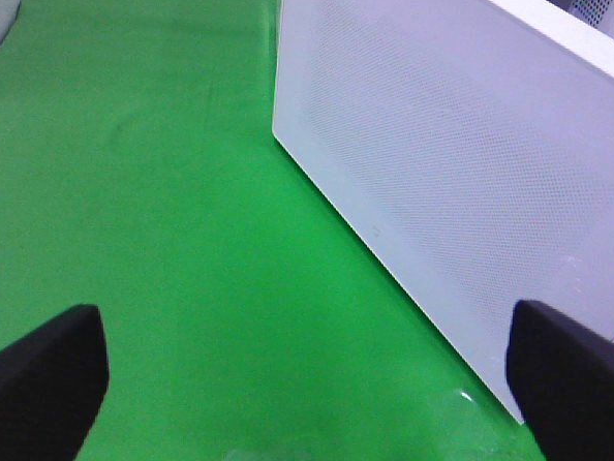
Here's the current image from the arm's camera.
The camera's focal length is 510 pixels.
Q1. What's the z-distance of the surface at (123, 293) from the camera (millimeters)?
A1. 408

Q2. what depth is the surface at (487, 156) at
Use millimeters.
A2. 285

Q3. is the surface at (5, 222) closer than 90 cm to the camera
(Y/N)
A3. Y

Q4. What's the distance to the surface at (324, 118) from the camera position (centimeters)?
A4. 42.0

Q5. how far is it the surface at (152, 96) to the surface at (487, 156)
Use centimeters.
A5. 40.5

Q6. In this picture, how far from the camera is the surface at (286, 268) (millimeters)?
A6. 432

